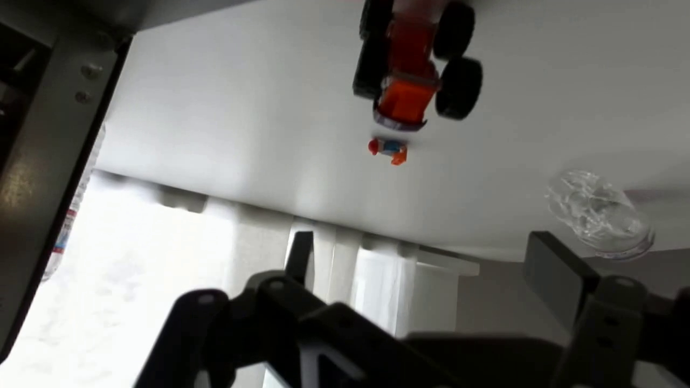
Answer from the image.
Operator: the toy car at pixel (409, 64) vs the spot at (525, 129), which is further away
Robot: spot at (525, 129)
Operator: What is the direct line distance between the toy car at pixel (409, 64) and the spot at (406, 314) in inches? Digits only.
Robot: 31.2
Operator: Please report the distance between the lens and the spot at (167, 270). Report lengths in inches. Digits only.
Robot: 26.5
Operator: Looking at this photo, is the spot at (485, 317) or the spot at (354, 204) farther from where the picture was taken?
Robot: spot at (485, 317)
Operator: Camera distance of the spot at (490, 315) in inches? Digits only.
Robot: 37.4
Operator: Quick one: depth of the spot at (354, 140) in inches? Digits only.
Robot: 14.3
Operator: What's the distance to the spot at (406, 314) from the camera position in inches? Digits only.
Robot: 34.9
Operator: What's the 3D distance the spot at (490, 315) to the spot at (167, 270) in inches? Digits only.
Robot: 28.5
